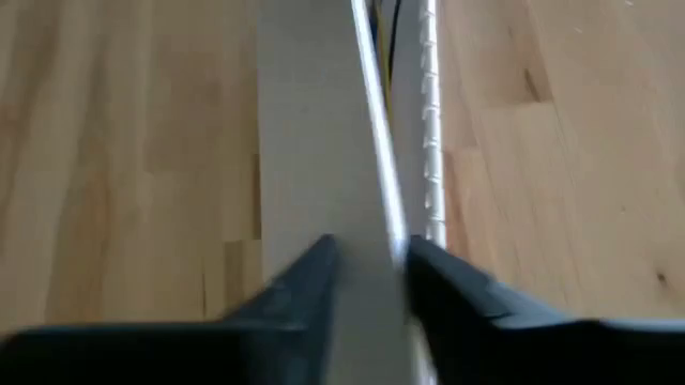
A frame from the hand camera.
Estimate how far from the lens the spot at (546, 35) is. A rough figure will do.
7 inches.
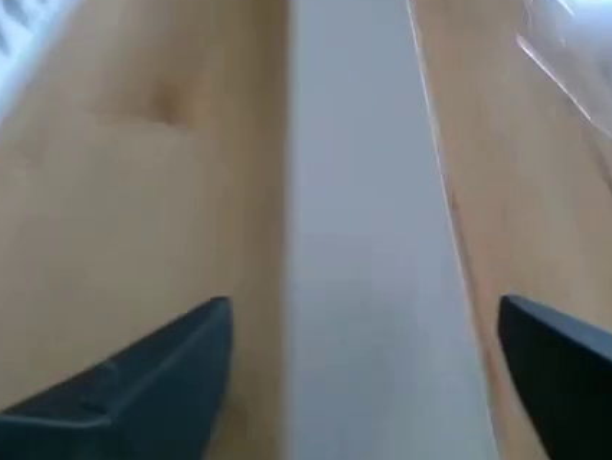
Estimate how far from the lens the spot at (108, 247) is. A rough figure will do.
5 inches.
